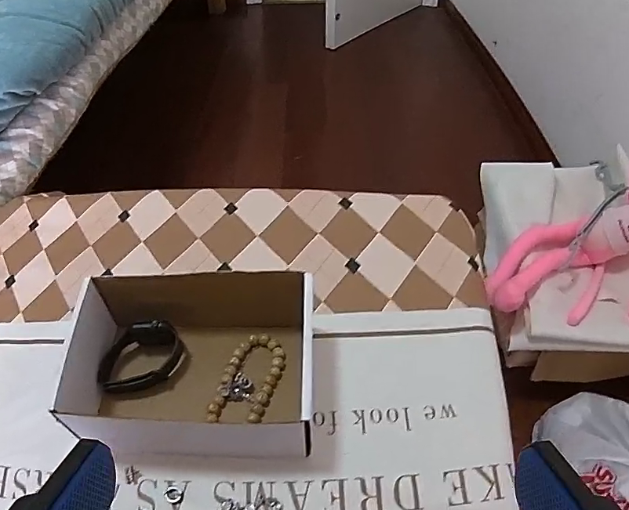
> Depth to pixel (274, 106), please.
148.5 cm
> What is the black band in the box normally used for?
It looks like a fitness band, which is worn on the wrist to track activity.
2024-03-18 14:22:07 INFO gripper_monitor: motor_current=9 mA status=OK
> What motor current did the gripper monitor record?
The gripper monitor recorded a motor current of 9 mA.
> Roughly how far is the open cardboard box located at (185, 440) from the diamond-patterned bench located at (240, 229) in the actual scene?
23.7 cm
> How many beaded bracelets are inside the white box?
One
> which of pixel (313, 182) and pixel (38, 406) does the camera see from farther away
Pixel (313, 182)
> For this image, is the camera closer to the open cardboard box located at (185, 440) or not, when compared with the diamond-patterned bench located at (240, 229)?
Yes
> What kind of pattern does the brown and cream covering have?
A diamond pattern
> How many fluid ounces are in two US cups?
16 fluid ounces
